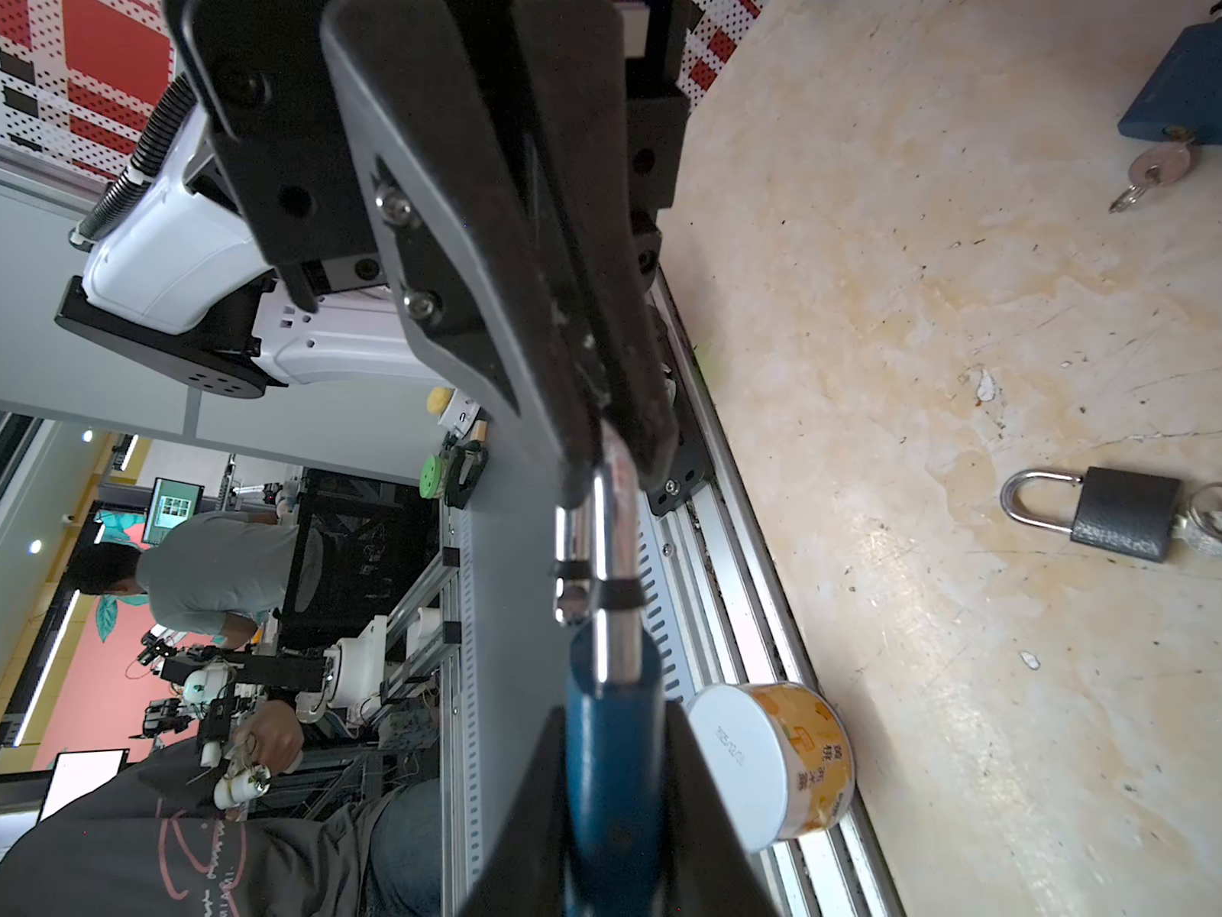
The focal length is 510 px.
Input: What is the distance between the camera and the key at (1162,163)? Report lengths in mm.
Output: 225
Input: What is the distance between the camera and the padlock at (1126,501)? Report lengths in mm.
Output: 209
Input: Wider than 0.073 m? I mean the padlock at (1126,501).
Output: No
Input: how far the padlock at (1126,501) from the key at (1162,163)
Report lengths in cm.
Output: 14.2
